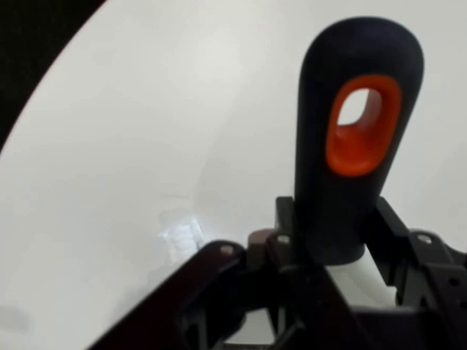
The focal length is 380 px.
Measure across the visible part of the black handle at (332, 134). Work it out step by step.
Real size ≈ 3.4 cm
Edge pixels: (298, 123), (394, 155)
Size in pixels = √((394 - 298)² + (155 - 123)²) = 101 px
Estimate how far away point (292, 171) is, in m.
0.32
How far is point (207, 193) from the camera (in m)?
0.32
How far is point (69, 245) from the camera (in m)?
0.32
